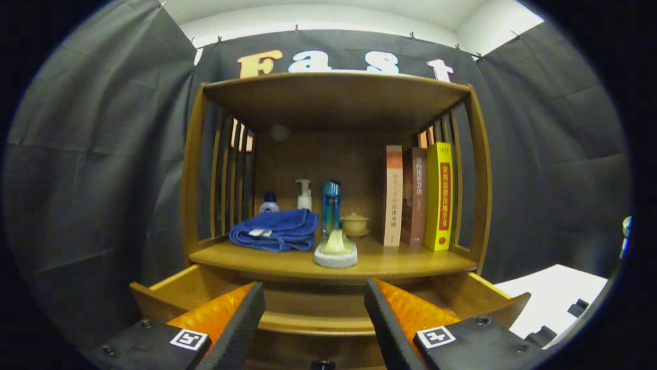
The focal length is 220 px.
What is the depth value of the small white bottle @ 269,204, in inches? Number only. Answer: 27
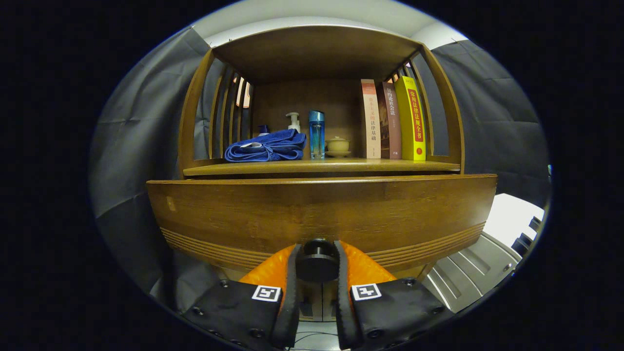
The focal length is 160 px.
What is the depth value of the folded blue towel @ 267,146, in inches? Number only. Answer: 13
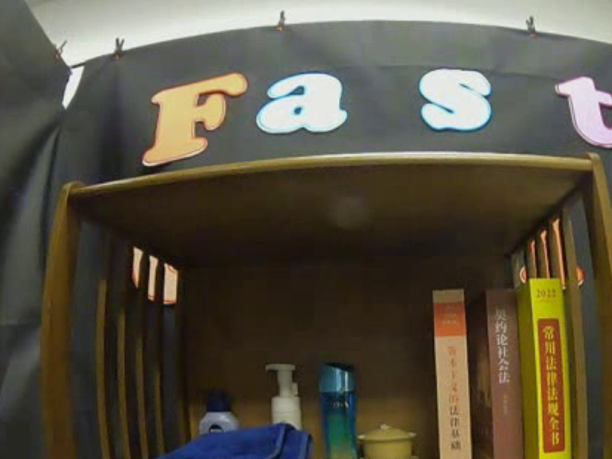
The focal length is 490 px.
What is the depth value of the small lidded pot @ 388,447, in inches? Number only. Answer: 24
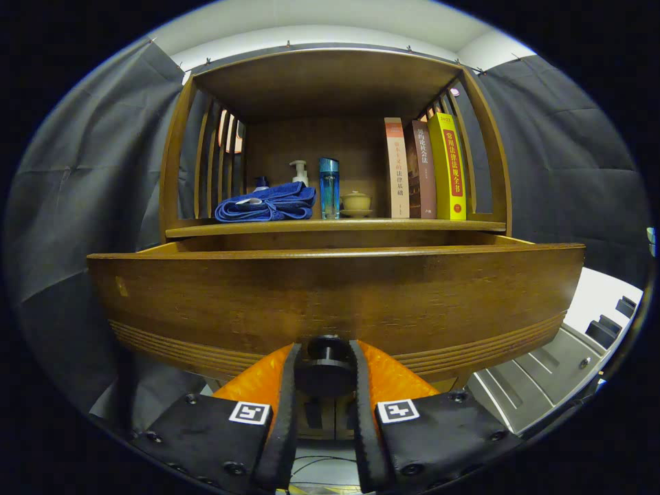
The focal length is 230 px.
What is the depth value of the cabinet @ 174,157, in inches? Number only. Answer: 12
